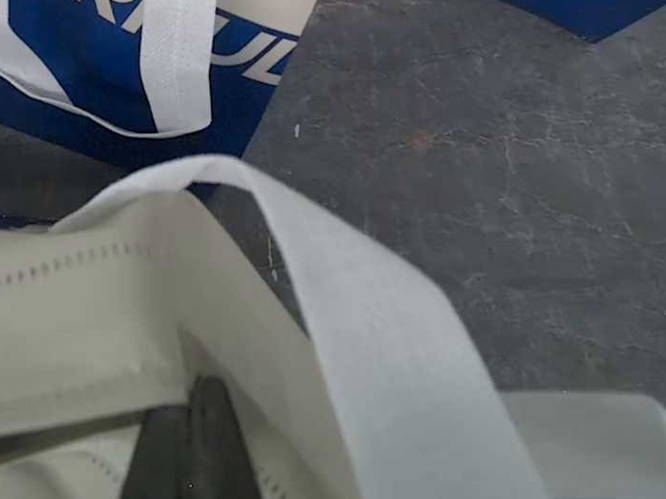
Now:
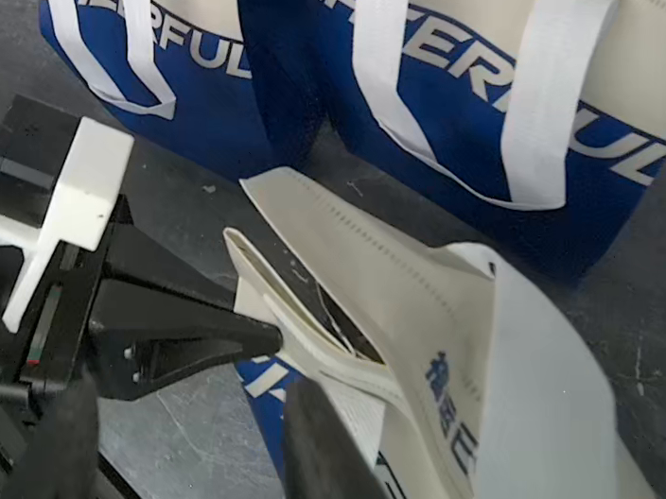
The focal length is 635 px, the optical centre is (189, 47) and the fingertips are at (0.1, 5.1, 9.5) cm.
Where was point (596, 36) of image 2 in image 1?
out of view
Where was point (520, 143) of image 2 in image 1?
[161, 64]
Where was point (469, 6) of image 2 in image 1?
out of view
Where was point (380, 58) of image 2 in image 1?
out of view
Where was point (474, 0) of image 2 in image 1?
out of view
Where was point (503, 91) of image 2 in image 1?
[133, 7]
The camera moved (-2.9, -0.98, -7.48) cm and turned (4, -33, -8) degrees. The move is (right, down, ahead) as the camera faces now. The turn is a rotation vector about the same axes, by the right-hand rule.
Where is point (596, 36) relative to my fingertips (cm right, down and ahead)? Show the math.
Same point in image 1: out of view, so can't triangulate
Estimated depth ≈ 23.7 cm
Right of the camera = (x - centre x) × depth / focal length = (596 - 189) × 23.7 / 635 = 15.2 cm
Down from the camera = (y - centre y) × depth / focal length = (36 - 47) × 23.7 / 635 = -0.4 cm
Offset = (right, down, depth) - fingertips = (15.2, -0.4, 23.7) - (0.1, 5.1, 9.5) = (15.1, -5.5, 14.2) cm
Between the fingers? no
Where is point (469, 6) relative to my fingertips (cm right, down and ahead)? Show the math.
Same point in image 1: out of view, so can't triangulate
Estimated depth ≈ 30.6 cm
Right of the camera ≈ 13.6 cm
Down from the camera ≈ -1.8 cm
Offset = (right, down, depth) - fingertips = (13.6, -1.8, 30.6) - (0.1, 5.1, 9.5) = (13.5, -6.9, 21.1) cm
Between the fingers? no
